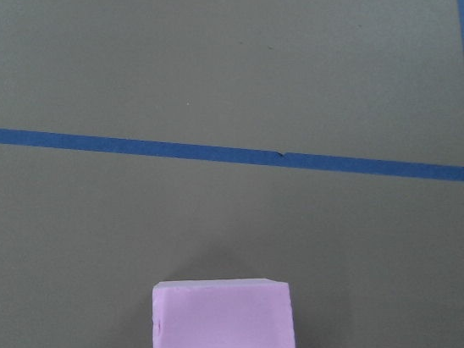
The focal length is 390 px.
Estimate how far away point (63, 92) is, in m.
0.265
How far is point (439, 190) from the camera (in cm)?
25.5
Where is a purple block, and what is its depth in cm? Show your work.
Location: (211, 321)
Endpoints: (153, 320), (292, 320)
Span in the image = 292 - 153 = 139 px
True span ≈ 6.2 cm
Depth = focal length × true span / span in the image = 390 × 6.2 / 139 = 17.4 cm
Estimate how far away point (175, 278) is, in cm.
23.7
